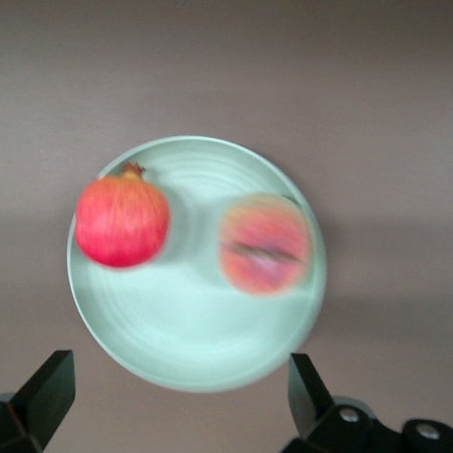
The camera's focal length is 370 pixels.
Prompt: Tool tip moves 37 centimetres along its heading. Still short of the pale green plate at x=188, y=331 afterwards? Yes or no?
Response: No

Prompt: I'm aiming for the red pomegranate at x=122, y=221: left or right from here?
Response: Left

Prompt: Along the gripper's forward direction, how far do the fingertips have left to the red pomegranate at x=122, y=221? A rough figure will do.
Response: About 0.12 metres

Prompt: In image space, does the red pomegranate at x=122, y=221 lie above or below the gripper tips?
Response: Above

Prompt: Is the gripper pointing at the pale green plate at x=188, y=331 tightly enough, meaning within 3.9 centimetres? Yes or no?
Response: No

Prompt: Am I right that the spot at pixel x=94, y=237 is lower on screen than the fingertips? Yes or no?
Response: No

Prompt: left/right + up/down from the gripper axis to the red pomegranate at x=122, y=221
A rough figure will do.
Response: Left 0.05 metres, up 0.05 metres

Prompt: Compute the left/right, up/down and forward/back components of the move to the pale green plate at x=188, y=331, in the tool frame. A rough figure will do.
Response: Left 0.01 metres, down 0.06 metres, forward 0.18 metres

